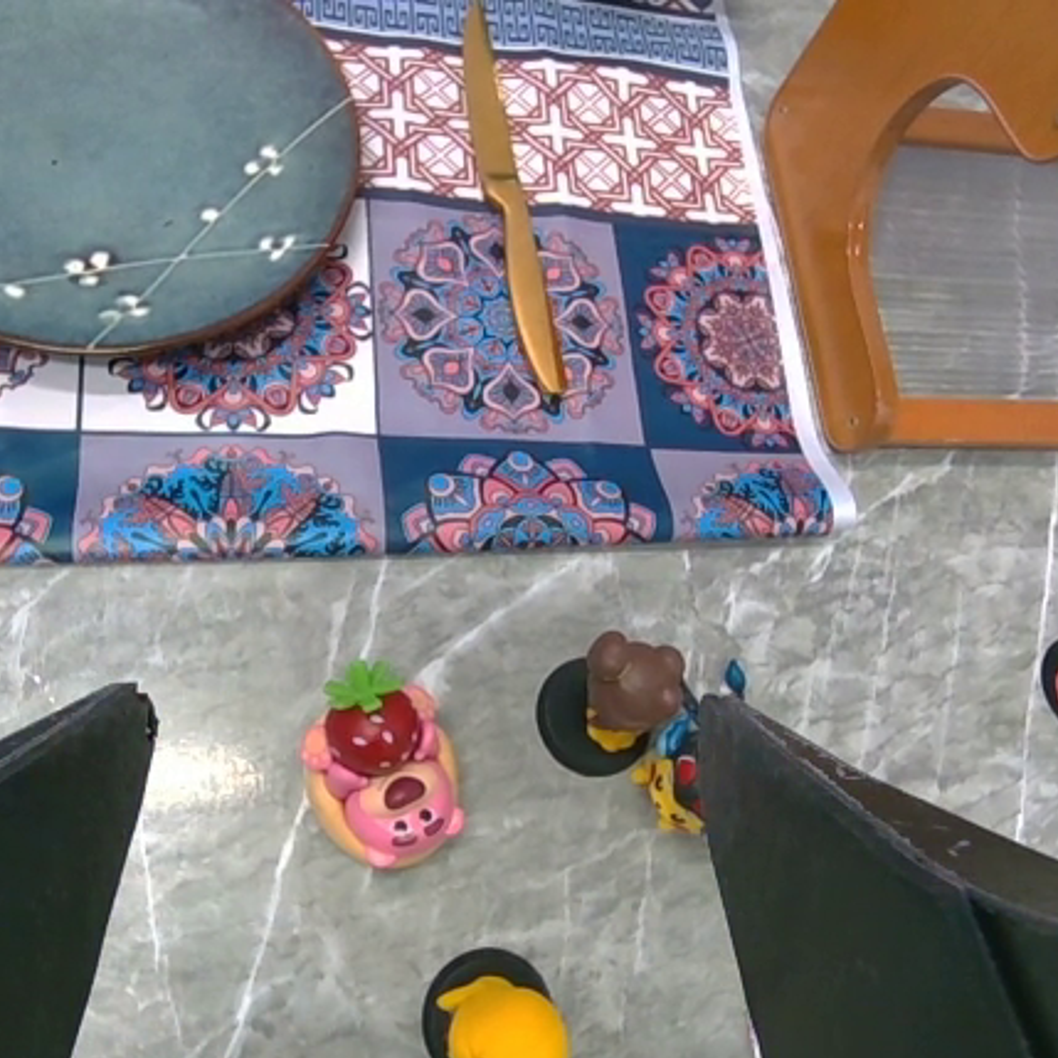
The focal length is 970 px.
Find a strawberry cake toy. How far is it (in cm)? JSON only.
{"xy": [378, 753], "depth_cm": 30.9}
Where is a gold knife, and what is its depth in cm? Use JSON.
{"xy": [489, 117], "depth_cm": 45.0}
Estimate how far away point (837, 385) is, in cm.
43.1
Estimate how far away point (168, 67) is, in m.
0.413
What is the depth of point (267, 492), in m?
0.374
